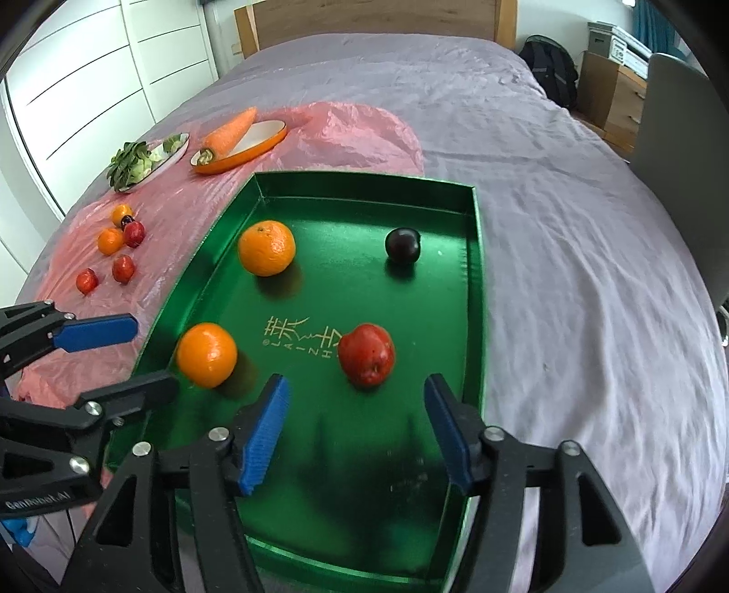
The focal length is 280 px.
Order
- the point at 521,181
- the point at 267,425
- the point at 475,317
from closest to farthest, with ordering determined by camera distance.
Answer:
the point at 267,425 < the point at 475,317 < the point at 521,181

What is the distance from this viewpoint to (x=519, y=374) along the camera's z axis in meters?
0.16

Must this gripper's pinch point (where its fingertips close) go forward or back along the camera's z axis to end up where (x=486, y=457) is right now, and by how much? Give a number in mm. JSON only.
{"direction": "back", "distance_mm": 60}

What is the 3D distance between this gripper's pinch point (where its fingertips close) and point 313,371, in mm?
52

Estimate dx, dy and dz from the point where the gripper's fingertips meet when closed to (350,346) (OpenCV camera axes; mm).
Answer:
(-4, -14, 24)

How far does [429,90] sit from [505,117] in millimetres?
200

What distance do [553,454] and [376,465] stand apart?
0.328ft

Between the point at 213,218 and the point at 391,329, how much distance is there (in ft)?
0.70

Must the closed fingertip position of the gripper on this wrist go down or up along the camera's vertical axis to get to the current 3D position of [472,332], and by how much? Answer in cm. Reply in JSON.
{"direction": "up", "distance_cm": 2.0}

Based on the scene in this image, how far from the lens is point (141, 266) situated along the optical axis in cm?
24.3

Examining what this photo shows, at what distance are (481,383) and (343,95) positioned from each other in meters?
0.63

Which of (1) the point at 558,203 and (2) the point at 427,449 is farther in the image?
(1) the point at 558,203

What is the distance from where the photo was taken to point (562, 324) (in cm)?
17.0

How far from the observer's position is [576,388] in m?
0.14

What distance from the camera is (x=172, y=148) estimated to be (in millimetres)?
459

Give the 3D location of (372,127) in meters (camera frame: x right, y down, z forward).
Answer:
(0.022, -0.242, 0.327)

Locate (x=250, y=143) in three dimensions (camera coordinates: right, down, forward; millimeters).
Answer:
(-173, -267, 382)

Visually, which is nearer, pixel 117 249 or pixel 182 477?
pixel 182 477

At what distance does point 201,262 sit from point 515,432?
26.1cm

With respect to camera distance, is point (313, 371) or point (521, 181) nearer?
point (313, 371)

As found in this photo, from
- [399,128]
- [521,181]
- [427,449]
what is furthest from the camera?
[399,128]

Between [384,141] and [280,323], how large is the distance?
0.27m

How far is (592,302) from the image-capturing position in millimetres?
171

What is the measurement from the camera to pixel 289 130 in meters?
0.37

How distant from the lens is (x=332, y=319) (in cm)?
19.2

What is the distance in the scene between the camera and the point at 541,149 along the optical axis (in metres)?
0.32

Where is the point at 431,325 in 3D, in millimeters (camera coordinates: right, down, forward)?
(51, 13, 184)
